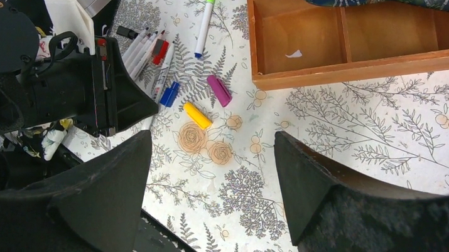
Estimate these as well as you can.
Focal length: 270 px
For the fingers to line up with the wooden tray seen at (x=347, y=68), the hand should shift 12 cm to the right.
The along-axis distance from the fingertips to the wooden tray seen at (x=347, y=68) works out to 9 cm.
